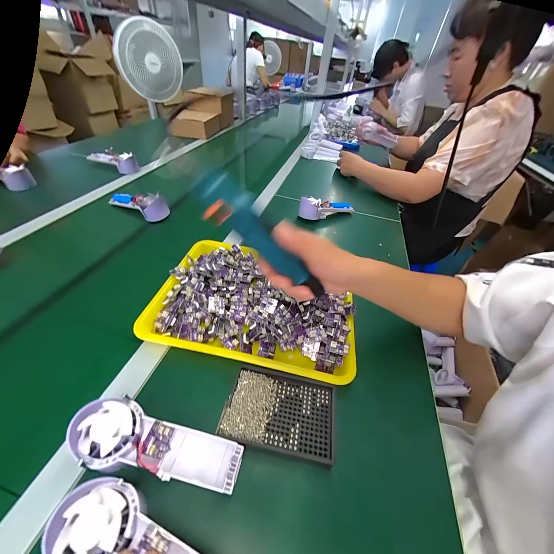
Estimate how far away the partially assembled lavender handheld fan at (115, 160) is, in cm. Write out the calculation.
Edge pixels: (86, 157), (139, 165)
Physical size ≈ 18.2 cm
Size in the image = √((139 - 86)² + (165 - 157)²) = 54 px
Focal length ≈ 240 px
Depth = focal length × physical size / size in the image = 240 × 18.2 / 54 = 80.9 cm
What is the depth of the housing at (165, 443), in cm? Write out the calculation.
Edge pixels: (67, 427), (242, 458)
Physical size ≈ 18.8 cm
Size in the image = √((242 - 67)² + (458 - 427)²) = 178 px
Depth = focal length × physical size / size in the image = 240 × 18.8 / 178 = 25.3 cm
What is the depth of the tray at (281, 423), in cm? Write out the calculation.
Edge pixels: (221, 413), (333, 441)
Physical size ≈ 14.7 cm
Size in the image = √((333 - 221)² + (441 - 413)²) = 115 px
Depth = focal length × physical size / size in the image = 240 × 14.7 / 115 = 30.7 cm
